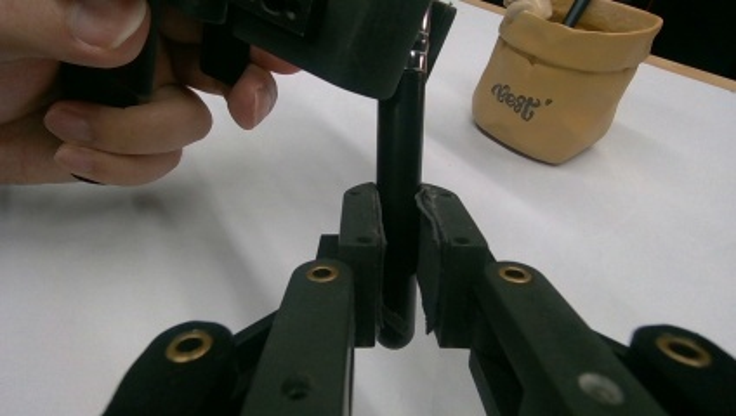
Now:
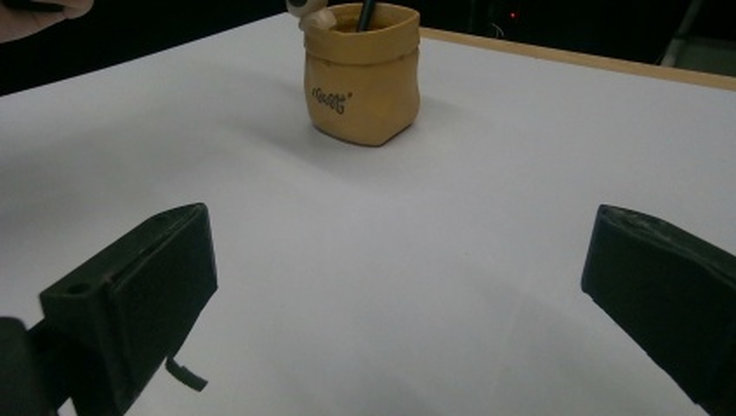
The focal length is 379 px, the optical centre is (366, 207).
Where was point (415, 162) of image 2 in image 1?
[602, 194]
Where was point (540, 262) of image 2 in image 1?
out of view
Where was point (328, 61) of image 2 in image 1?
[535, 57]
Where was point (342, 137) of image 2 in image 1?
[513, 145]
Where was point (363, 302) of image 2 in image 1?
hidden
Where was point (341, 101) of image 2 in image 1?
[532, 106]
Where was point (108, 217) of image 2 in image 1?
[258, 182]
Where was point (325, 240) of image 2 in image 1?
hidden
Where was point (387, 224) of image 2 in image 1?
[582, 267]
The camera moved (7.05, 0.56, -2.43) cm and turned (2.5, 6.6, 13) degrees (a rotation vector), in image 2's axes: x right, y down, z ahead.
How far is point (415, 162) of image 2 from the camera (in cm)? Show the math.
Same point in image 1: (602, 194)
Lens distortion: small
Without the rotation = (602, 194) rotated by (-2.5, -6.6, -13) degrees = (539, 166)
Shift in x = 539 - 415 = 124 px
Pixels from centre = 539 - 366 = 173 px
Depth = (focal length * move right - pixels from centre * move ahead) / shift = (379 * 7.05 - 173 * (-2.43)) / 124 = (2671.95 - (-420.39)) / 124 = 3092.34 / 124 = 24.9 cm
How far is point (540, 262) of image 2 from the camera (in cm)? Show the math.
Same point in image 1: out of view, so can't triangulate
Depth by eye ≈ 17.6 cm
